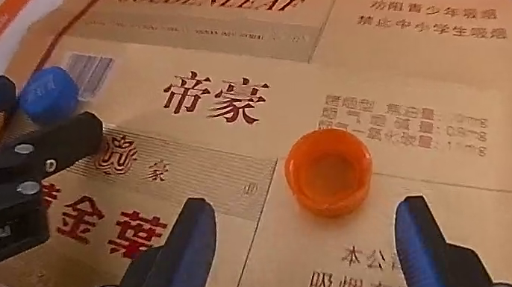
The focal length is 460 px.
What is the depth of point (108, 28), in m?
0.237
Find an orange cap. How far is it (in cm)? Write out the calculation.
Position in the image: (328, 166)
Edges: (328, 128), (328, 217)
Size in pixels = 217 - 128 = 89 px
Real size: about 3.2 cm
Depth = focal length * real size / size in pixels = 460 * 3.2 / 89 = 16.5 cm
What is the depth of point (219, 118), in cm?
18.9
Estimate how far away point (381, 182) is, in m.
0.166
